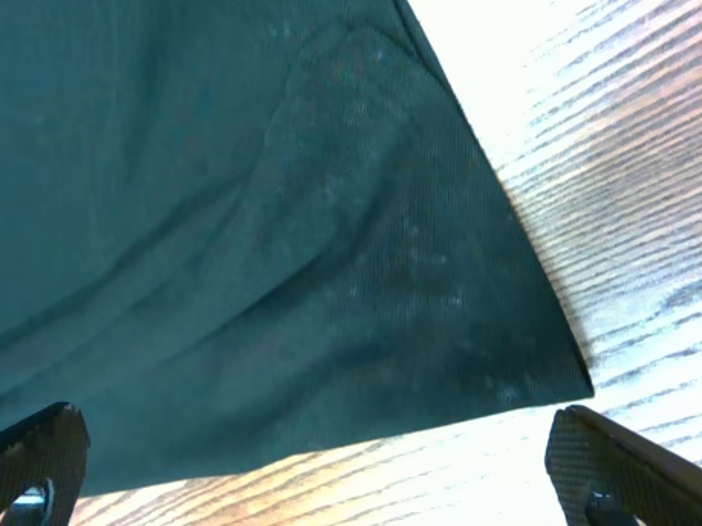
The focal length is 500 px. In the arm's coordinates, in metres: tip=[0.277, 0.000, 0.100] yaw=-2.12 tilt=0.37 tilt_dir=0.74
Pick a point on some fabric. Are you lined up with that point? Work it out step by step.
Fabric: pixel (173, 217)
Where the gripper would land: (416, 253)
Offset right in the image ~ -0.114 m
Offset up in the image ~ 0.002 m
Image right, in the arm's axes = (cos(yaw), sin(yaw)) = (cos(-2.12), sin(-2.12)) = (-0.522, -0.853)
Image up, in the arm's axes = (-sin(yaw), cos(yaw)) = (0.853, -0.522)
Move = offset right * image right + offset up * image up = -0.114 * (-0.522, -0.853) + 0.002 * (0.853, -0.522) = (0.061, 0.096) m
New position = tip + move = (0.277, 0.000) + (0.061, 0.096) = (0.338, 0.096) m
Distance to move = sqrt(0.061**2 + 0.096**2) = 0.114 m
Lined up (within 0.02 m)? 0.114 >= 0.02, so no
